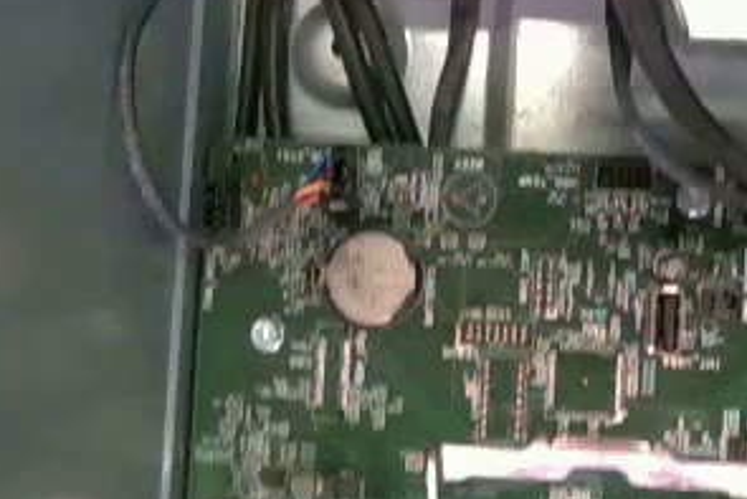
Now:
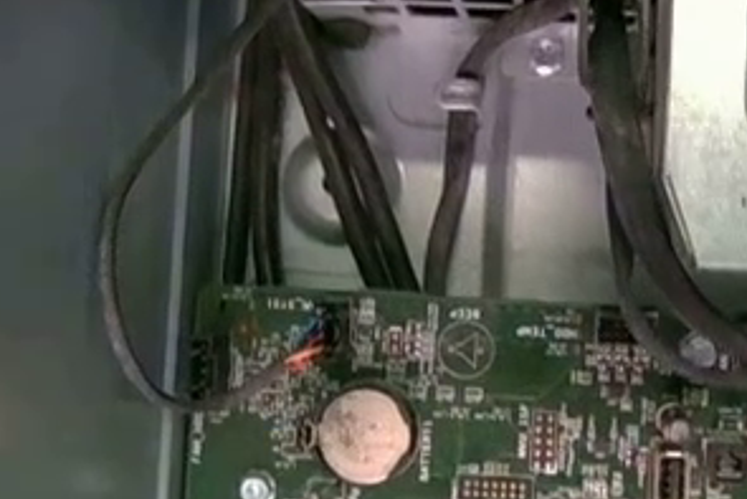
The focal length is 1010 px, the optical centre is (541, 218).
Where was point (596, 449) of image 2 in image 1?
[595, 294]
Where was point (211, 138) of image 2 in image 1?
[224, 2]
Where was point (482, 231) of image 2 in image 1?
[485, 95]
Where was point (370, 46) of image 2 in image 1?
out of view
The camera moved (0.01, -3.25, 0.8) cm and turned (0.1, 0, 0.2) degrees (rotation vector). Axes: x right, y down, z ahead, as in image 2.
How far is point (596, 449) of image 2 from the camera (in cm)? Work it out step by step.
Same point in image 1: (595, 294)
Lens distortion: small
With the camera's turn undone = (595, 294) rotated by (-0.1, 0, -0.2) degrees = (595, 296)
Shift in y = 296 - 449 = -153 px
Pixels from centre = 296 - 218 = 78 px
Depth = (focal length * move down - pixels from centre * move ahead) / shift = (1010 * (-3.25) - 78 * 0.8) / (-153) = (-3282.5 - 62.4) / (-153) = -3344.9 / (-153) = 21.9 cm
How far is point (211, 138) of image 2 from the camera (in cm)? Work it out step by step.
Same point in image 1: (224, 2)
Lens distortion: small
With the camera's turn undone = (224, 2) rotated by (-0.1, 0, -0.2) degrees = (223, 5)
Shift in y = 5 - 138 = -133 px
Pixels from centre = 5 - 218 = -213 px
Depth = (focal length * move down - pixels from centre * move ahead) / shift = (1010 * (-3.25) - (-213) * 0.8) / (-133) = (-3282.5 - (-170.4)) / (-133) = -3112.1 / (-133) = 23.4 cm
